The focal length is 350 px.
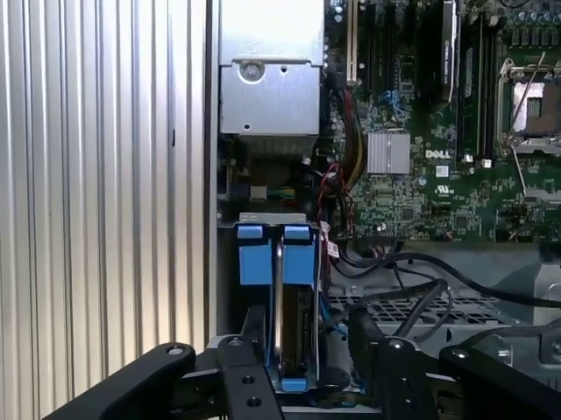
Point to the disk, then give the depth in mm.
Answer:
[295,323], 239 mm

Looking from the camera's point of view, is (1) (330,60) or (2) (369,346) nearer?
(2) (369,346)

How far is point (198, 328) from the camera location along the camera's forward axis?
1.258 ft

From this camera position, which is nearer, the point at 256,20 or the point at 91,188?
the point at 256,20

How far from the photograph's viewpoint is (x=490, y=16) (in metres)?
0.349

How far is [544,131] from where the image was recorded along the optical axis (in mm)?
365

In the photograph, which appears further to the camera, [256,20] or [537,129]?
[537,129]

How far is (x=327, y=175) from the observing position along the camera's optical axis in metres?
0.288

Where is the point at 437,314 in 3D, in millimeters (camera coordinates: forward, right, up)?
(320, 146, -93)

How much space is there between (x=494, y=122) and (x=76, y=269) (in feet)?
1.573

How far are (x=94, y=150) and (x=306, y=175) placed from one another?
23.3 centimetres

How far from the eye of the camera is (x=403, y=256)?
14.74 inches

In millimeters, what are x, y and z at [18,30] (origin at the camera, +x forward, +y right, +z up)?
(375, -285, 202)

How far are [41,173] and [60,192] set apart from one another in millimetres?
29

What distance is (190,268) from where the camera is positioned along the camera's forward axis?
384 mm

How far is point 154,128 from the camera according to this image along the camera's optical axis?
38.1 centimetres

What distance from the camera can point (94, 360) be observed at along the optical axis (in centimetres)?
38.0

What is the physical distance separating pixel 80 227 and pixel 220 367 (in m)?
0.347
